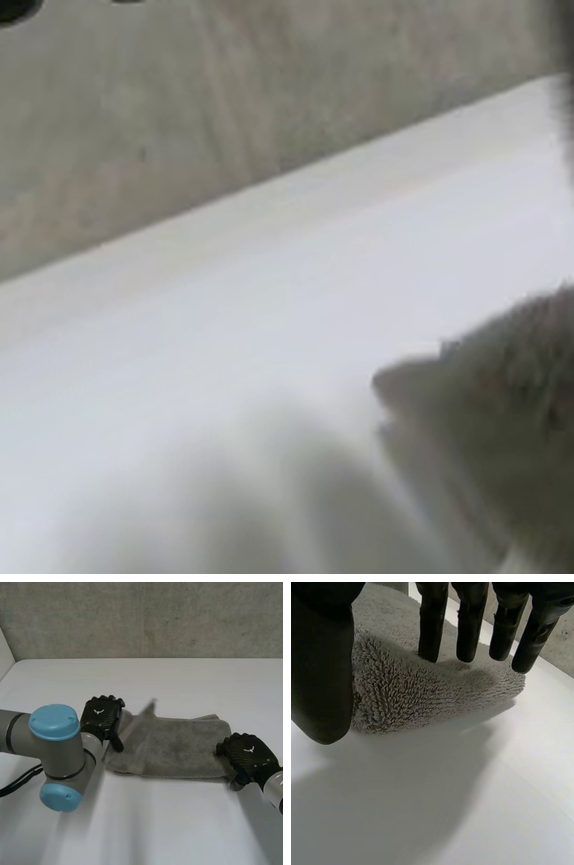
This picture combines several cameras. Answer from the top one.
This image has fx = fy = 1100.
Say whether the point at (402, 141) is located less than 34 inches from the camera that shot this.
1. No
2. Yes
2.
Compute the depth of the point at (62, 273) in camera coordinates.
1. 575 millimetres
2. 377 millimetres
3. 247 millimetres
1.
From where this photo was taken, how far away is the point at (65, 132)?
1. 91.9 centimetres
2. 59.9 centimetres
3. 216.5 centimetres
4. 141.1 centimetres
2.
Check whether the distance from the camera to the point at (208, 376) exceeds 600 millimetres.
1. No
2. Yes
1.
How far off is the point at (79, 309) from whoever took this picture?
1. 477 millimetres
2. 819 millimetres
1.
